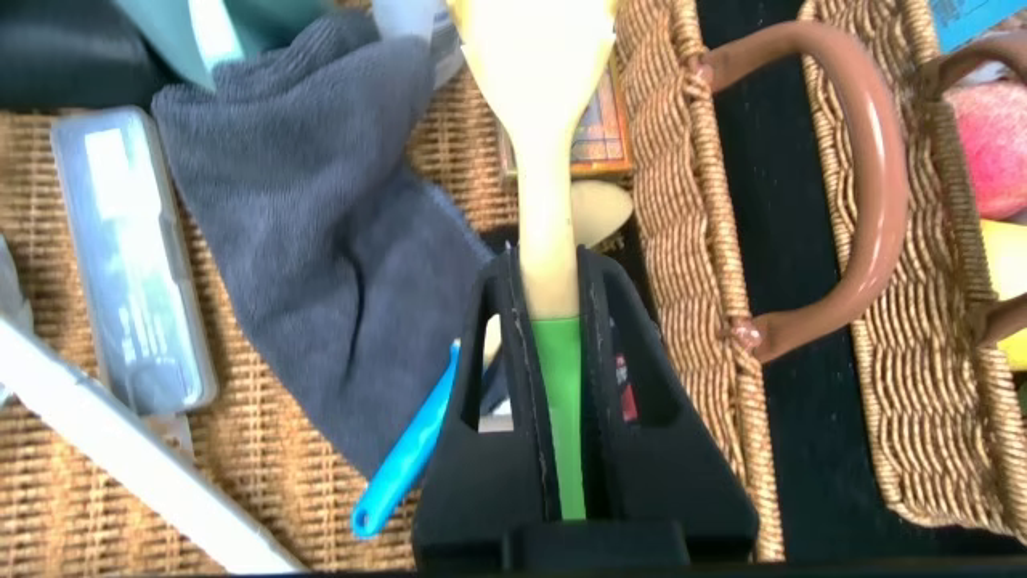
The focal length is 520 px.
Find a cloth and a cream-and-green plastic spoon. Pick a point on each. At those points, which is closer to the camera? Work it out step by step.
Cloth: pixel (305, 241), depth ≈ 17.0 cm
Cream-and-green plastic spoon: pixel (548, 191), depth ≈ 10.9 cm
Depths: 10.9 < 17.0
Closer to the camera: cream-and-green plastic spoon
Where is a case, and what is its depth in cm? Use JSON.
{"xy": [138, 256], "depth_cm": 20.3}
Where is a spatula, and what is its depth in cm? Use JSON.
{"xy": [538, 97], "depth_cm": 10.3}
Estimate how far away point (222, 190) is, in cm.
16.4
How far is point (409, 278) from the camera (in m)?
0.206
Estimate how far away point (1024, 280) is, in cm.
21.9
